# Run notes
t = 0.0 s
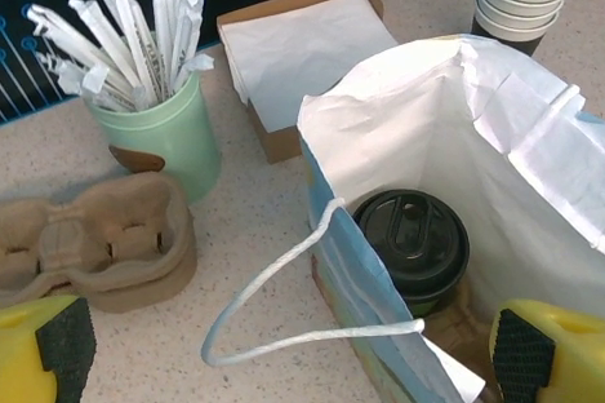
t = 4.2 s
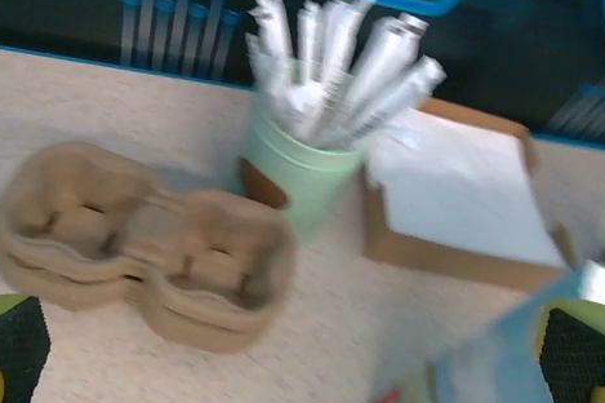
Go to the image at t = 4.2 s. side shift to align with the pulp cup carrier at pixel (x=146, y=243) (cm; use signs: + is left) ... 10.1
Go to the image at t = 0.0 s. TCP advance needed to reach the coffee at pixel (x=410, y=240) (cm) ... 22.3
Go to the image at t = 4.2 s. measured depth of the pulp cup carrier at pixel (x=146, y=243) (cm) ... 35.5
